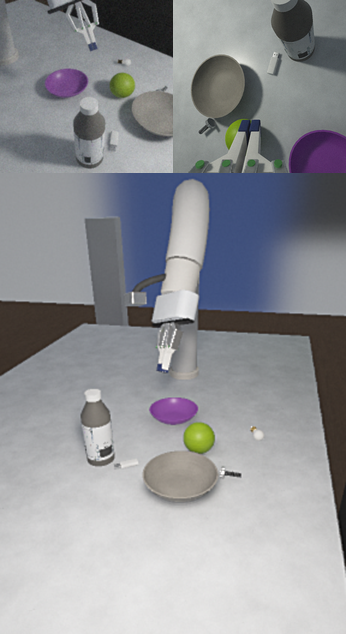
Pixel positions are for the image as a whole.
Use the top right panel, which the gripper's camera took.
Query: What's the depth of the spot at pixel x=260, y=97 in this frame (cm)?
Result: About 31.4 cm from the camera.
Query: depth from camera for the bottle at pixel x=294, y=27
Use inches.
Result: Its depth is about 7.3 in.
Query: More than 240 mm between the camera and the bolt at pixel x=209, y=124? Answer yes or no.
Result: Yes.
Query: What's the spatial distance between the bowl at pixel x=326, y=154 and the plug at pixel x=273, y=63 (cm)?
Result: Straight line: 19.5 cm.
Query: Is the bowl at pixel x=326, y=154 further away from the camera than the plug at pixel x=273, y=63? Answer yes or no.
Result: No.
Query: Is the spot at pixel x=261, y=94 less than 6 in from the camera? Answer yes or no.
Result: No.
